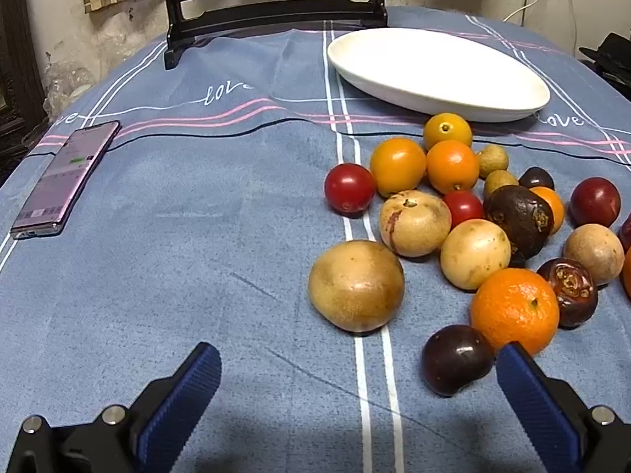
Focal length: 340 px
Question: If the larger dark wrinkled fruit near (518, 210) and the large dimpled orange mandarin near (396, 160) exchange spots in this image, where does the large dimpled orange mandarin near (396, 160) sit relative to the larger dark wrinkled fruit near (518, 210), right or left?
Answer: right

Question: If something is placed just left of the purple smartphone in the picture, is it on the side of the purple smartphone that faces the large dimpled orange mandarin near (396, 160)?
Answer: no

Question: If this photo were mirrored horizontally, which would appear on the left, the larger dark wrinkled fruit near (518, 210) or the purple smartphone?
Answer: the larger dark wrinkled fruit

